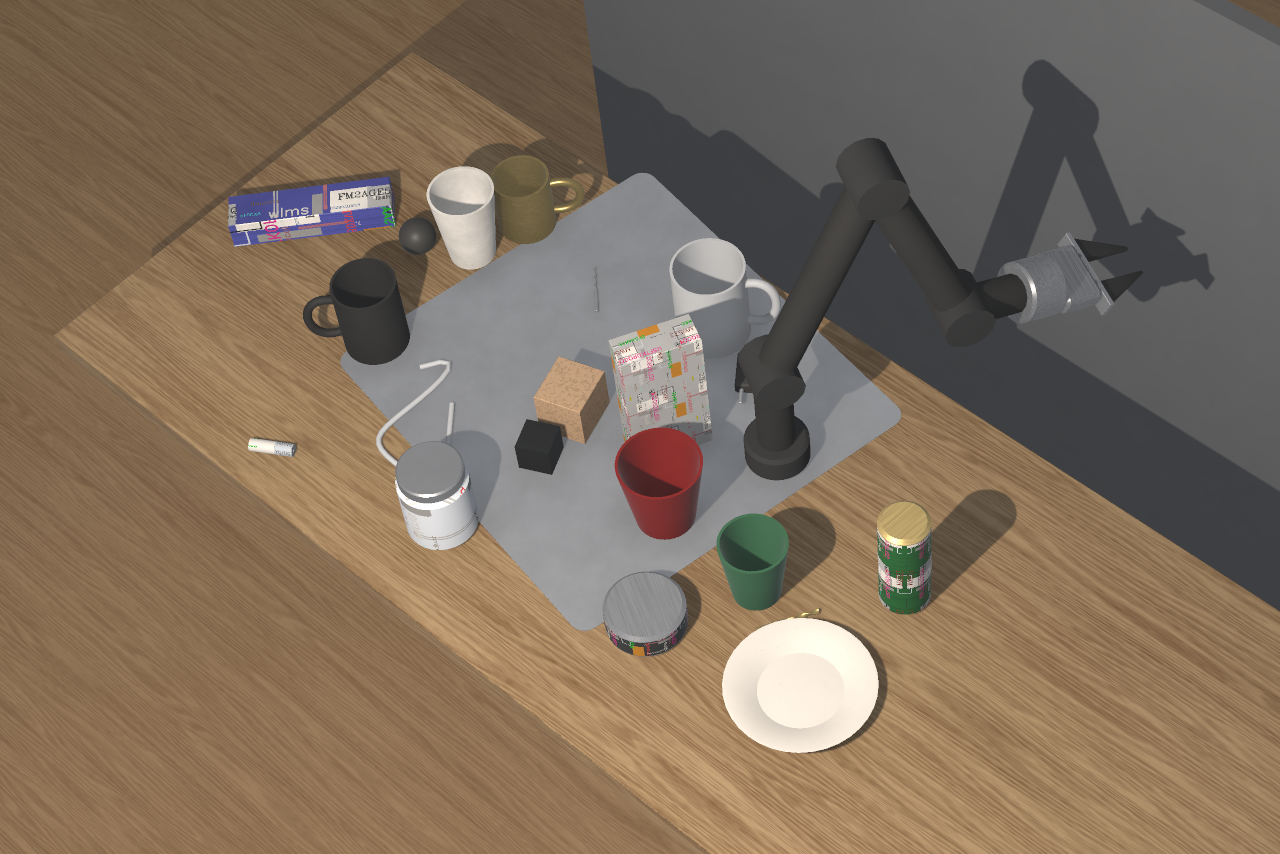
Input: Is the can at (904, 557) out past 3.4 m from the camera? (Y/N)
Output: N
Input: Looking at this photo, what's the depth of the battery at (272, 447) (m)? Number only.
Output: 2.82
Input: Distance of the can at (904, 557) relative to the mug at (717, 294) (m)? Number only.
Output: 0.39
